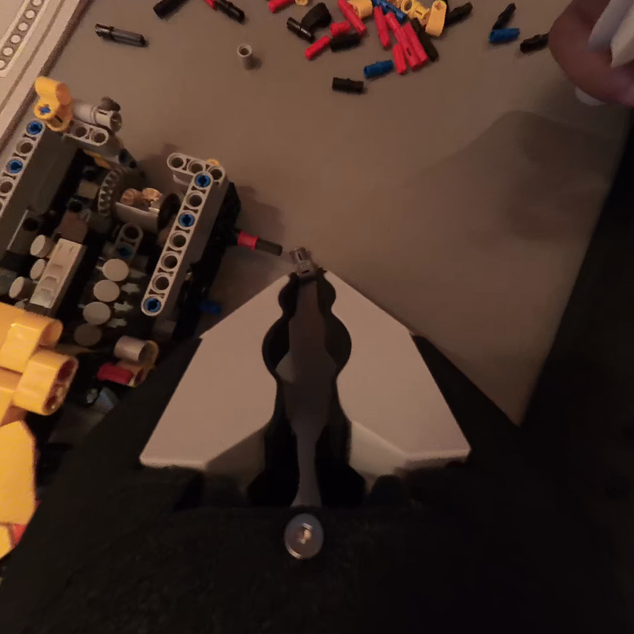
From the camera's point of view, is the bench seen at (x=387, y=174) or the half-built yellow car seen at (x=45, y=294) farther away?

The bench.

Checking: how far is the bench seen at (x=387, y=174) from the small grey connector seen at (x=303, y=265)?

6 cm.

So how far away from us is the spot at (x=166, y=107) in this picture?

16 cm.

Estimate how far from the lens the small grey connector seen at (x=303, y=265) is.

15 cm.

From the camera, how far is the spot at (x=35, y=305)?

11 cm.

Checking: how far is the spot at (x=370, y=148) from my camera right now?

17 cm.

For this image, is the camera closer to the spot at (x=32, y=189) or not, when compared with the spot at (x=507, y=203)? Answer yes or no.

Yes.

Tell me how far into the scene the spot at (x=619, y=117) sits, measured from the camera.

17 cm.

